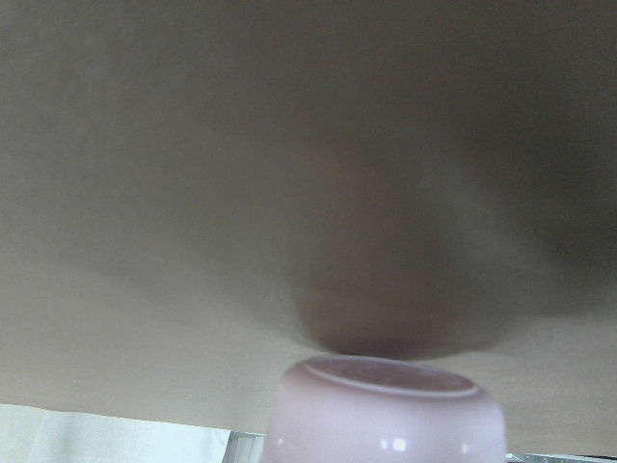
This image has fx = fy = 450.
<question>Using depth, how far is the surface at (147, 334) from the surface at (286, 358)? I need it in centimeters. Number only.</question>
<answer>4.7</answer>
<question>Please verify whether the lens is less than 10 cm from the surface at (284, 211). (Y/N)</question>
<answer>Y</answer>
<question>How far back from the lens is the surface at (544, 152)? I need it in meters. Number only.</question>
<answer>0.047</answer>
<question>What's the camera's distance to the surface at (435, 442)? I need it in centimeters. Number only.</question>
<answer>10.7</answer>
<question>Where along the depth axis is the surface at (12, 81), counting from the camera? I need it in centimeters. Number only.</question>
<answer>4.4</answer>
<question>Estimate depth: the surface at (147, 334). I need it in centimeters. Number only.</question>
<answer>14.1</answer>
